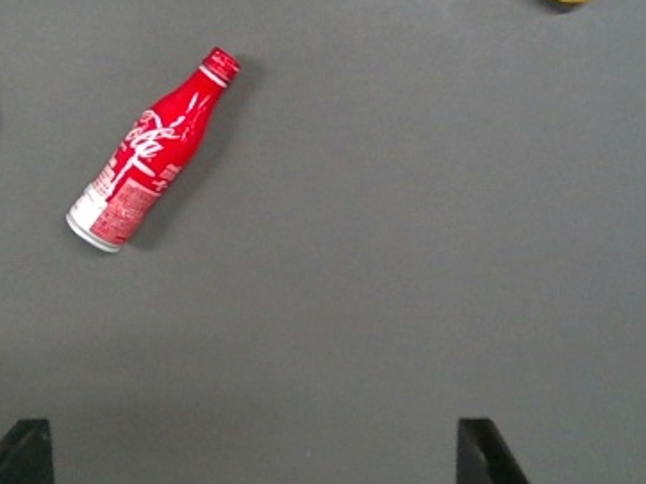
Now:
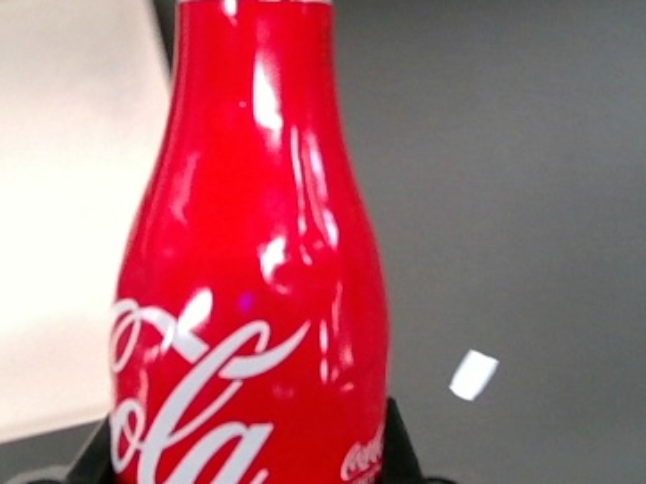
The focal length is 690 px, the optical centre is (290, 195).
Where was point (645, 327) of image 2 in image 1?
[270, 142]
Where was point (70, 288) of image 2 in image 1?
out of view
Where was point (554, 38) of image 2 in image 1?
out of view
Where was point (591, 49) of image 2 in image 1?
out of view
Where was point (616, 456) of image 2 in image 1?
[243, 231]
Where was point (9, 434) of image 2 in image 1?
out of view
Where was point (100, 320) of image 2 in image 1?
out of view
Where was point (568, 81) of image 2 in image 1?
out of view
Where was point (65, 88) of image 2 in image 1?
out of view
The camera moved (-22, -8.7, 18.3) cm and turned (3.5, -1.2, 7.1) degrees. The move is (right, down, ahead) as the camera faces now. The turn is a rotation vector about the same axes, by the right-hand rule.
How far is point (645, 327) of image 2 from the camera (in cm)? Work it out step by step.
Same point in image 1: (270, 142)
Lens distortion: small
Without the rotation = (270, 142) rotated by (-3.5, 1.2, -7.1) degrees = (281, 186)
Shift in x = 281 − 645 = -364 px
Pixels from centre = 281 − 290 = -9 px
Depth = (focal length × move right − pixels from centre × move ahead) ÷ shift = (690 × (-22) − (-9) × 18.3) ÷ (-364) = (-15180 − (-164.7)) ÷ (-364) = -15015.3 ÷ (-364) = 41.3 cm
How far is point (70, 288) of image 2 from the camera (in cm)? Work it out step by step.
Same point in image 1: out of view, so can't triangulate
Estimated depth ≈ 42.0 cm
